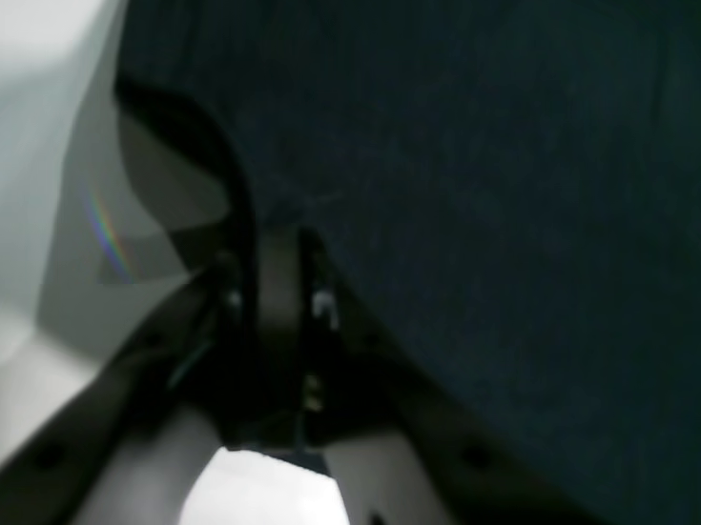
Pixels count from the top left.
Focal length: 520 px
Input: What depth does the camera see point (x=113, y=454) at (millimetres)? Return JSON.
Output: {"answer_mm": 58}
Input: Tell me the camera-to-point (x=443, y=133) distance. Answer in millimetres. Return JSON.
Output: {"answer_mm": 185}
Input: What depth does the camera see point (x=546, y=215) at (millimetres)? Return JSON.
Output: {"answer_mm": 201}
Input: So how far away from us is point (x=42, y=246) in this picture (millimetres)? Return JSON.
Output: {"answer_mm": 135}
